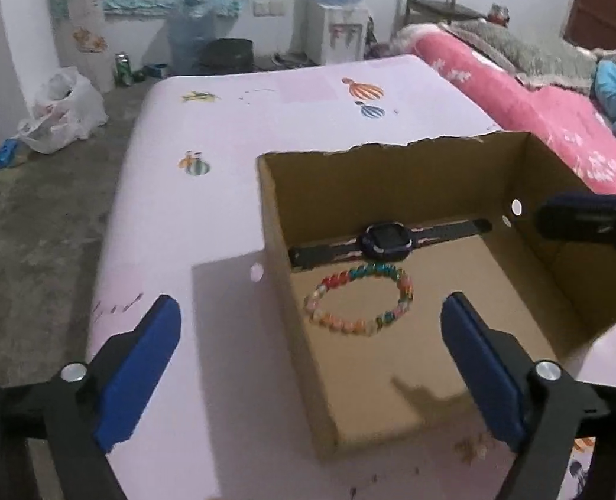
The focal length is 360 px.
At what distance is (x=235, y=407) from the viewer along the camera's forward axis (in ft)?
0.84

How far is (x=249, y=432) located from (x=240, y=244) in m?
0.18

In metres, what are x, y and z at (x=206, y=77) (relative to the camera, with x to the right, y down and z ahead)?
(-0.198, -0.325, 0.617)

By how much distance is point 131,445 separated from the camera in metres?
0.22

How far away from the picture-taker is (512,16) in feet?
6.45

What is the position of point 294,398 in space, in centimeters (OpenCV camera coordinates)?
(-1.1, 11.5, 26.4)

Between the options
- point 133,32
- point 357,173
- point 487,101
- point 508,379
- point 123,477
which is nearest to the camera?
point 508,379

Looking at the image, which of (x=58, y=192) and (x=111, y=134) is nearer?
(x=58, y=192)

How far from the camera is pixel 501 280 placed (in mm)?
337

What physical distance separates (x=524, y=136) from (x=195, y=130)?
43.4cm

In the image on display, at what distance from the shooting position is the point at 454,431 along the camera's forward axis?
246 millimetres

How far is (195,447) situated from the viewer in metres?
0.23

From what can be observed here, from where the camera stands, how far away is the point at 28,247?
89.3cm

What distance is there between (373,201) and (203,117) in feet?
1.06

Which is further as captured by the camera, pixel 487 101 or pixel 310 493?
pixel 487 101

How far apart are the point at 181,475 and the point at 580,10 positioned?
3.52 m

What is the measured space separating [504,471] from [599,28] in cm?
323.2

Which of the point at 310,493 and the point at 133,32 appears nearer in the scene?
the point at 310,493

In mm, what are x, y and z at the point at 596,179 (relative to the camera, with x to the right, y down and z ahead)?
(427, -88, 404)

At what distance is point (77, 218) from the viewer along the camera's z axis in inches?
39.05

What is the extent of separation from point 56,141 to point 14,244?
507 mm

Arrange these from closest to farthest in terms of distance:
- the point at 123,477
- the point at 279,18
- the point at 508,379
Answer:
the point at 508,379, the point at 123,477, the point at 279,18

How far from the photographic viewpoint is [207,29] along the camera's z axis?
1.55m
